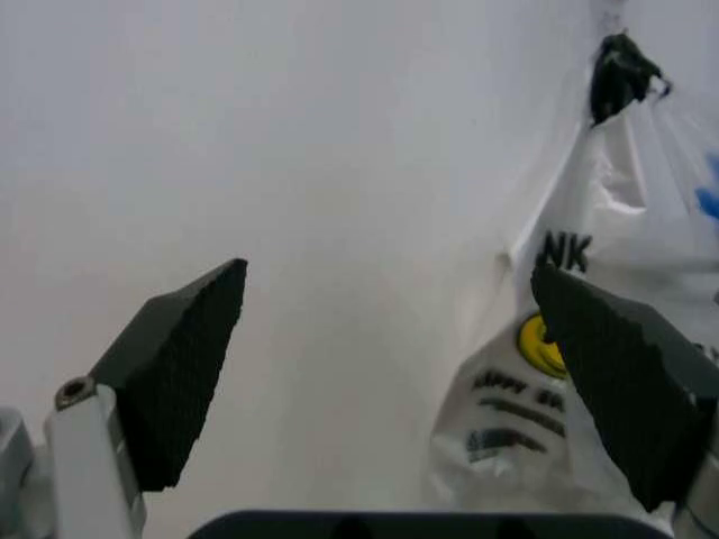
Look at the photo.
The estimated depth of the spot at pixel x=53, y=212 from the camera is 0.407 meters.
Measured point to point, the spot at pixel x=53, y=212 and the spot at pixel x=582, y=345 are 0.513 meters apart.
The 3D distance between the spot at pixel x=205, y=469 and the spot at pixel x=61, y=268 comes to 0.249 meters.
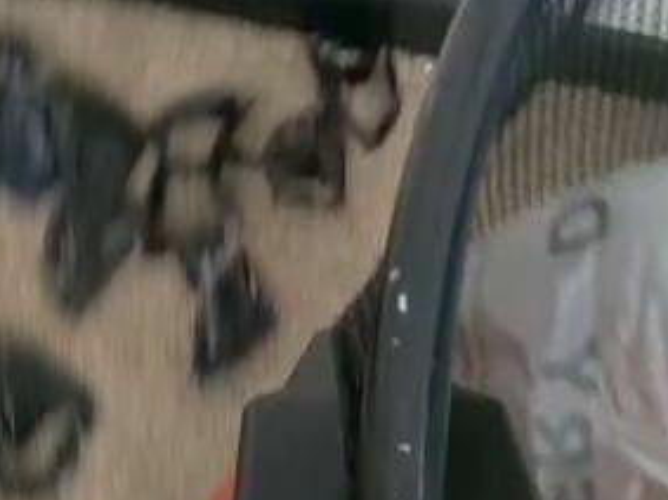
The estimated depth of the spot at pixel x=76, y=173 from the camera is 0.425 meters.
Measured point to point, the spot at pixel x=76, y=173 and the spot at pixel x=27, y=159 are 0.026 meters apart.
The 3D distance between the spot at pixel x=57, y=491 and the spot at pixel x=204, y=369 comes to 0.095 meters.
